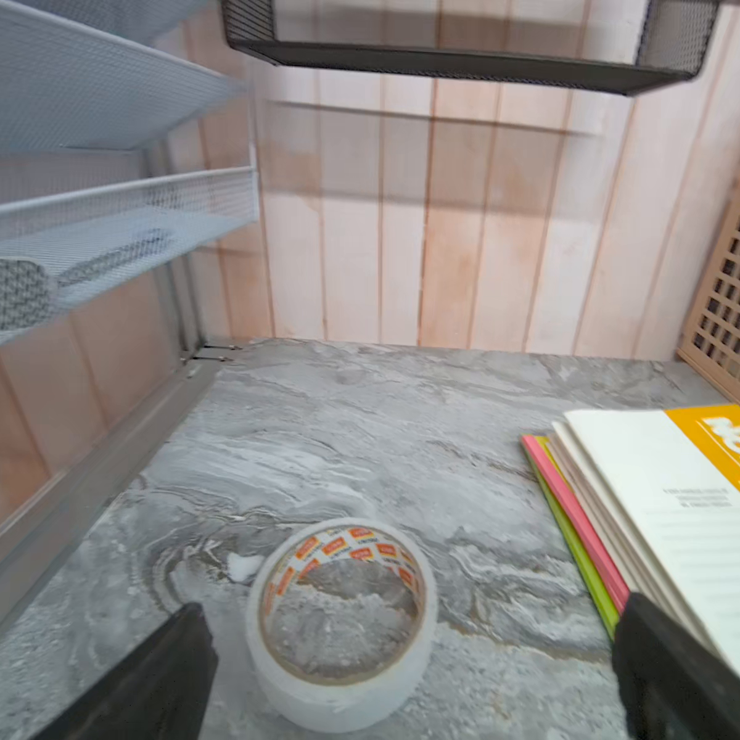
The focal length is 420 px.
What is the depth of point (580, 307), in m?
0.51
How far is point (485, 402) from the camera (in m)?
0.41
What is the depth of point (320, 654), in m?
0.20
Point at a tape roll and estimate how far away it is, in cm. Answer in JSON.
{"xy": [327, 705], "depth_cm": 16.5}
